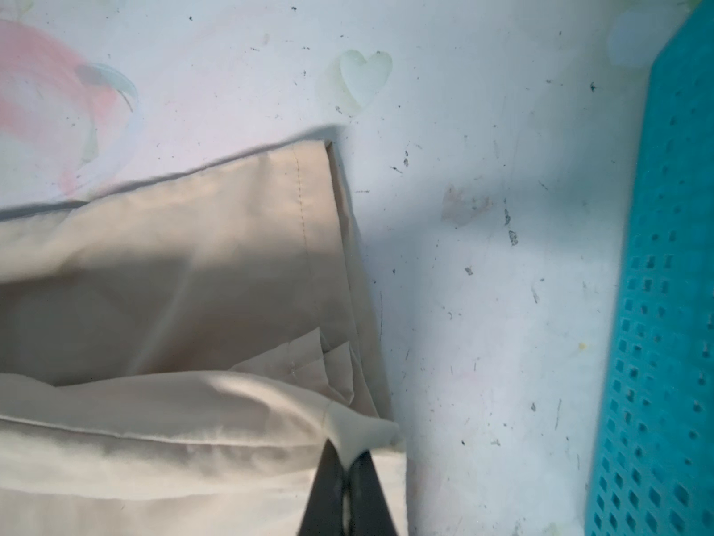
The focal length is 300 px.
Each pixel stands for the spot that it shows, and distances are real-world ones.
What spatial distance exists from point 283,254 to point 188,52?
147 millimetres

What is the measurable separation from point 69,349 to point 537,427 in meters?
0.330

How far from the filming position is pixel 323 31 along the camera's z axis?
0.200m

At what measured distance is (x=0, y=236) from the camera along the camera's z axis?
0.204m

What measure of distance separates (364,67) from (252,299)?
0.160m

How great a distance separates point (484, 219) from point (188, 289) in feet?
0.666

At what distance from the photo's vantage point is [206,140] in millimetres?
207

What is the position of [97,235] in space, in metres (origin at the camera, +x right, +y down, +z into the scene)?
(-0.185, -0.021, 0.207)

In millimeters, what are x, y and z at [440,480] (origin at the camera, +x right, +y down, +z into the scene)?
(55, 133, 201)

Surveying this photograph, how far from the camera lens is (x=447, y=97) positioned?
196mm

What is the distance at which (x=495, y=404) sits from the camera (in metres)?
0.198

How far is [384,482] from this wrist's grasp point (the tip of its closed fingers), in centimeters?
3.6

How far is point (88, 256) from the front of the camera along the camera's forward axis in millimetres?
209

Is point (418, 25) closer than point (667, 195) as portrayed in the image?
No

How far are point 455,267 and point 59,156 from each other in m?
0.294

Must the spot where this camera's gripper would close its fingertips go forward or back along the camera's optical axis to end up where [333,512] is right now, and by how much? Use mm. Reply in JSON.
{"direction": "back", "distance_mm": 29}

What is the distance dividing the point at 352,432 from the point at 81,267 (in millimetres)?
238

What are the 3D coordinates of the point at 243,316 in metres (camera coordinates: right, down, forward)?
(-0.078, 0.032, 0.204)

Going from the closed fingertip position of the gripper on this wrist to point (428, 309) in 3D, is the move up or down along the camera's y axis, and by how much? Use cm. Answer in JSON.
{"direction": "up", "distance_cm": 2.8}

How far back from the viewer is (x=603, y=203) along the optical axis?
19.2 cm

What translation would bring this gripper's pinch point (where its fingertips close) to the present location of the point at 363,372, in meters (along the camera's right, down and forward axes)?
(0.010, 0.012, 0.107)

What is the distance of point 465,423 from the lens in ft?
0.653

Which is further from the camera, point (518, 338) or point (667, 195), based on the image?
point (518, 338)

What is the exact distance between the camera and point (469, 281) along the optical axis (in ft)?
0.647
